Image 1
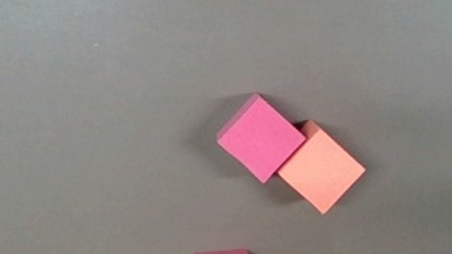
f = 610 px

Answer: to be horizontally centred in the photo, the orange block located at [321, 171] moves left.
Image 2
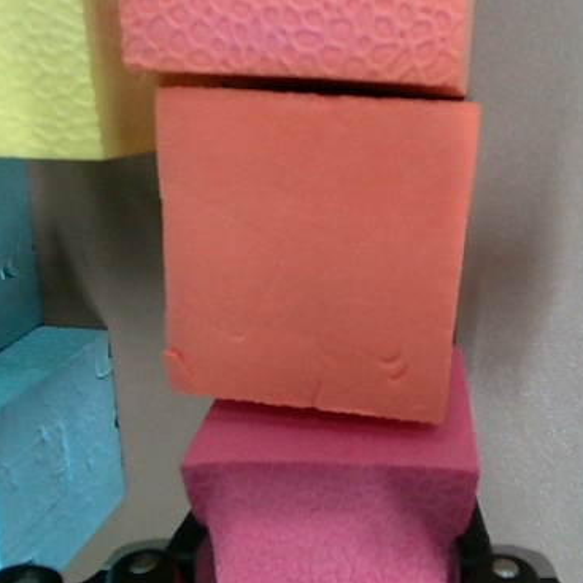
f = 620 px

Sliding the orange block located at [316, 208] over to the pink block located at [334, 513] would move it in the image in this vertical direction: down.
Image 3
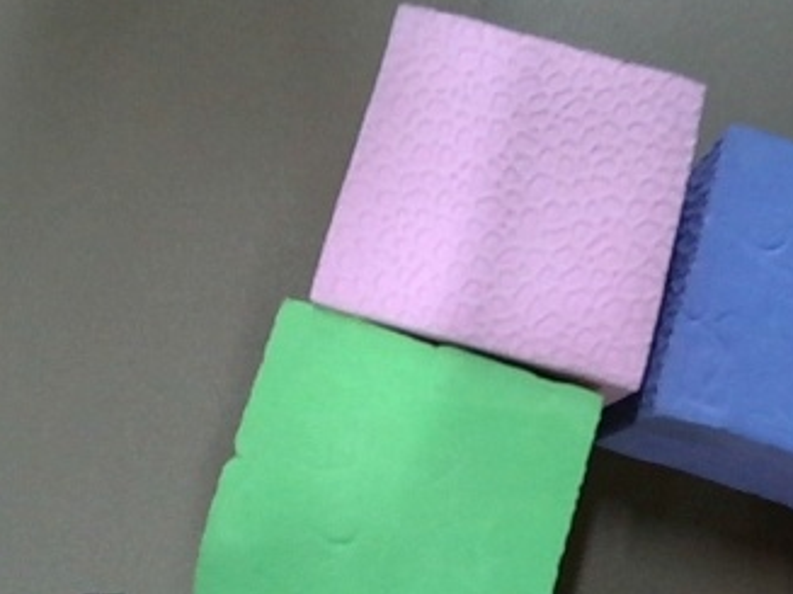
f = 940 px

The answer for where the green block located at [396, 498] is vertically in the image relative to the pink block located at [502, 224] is down.
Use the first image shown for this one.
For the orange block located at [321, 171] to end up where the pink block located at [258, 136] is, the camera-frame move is 6 cm left, 3 cm up and 0 cm back.
